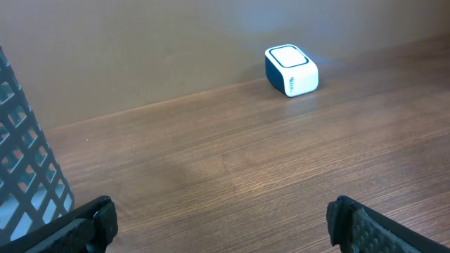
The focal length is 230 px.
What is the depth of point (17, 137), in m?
0.201
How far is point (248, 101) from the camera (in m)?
0.537
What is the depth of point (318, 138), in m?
0.386
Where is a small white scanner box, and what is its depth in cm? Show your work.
Position in the image: (291, 69)
Edges: (267, 75), (316, 65)
Size in the image = sqrt((316 - 267)^2 + (75 - 65)^2) = 50 px
True size: about 11.6 cm
Distance = focal length * true size / size in the image = 230 * 11.6 / 50 = 53.4 cm
